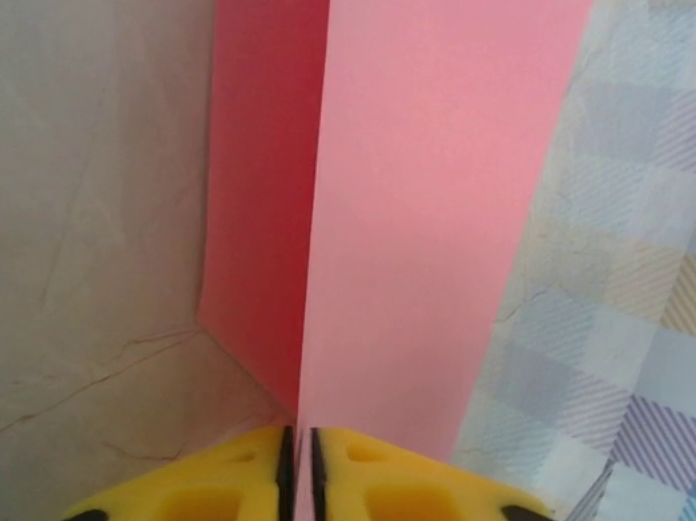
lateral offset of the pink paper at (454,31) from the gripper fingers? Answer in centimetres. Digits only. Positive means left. -3.2
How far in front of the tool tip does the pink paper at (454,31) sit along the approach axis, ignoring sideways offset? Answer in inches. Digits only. 2.0
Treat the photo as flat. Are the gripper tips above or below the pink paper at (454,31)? below
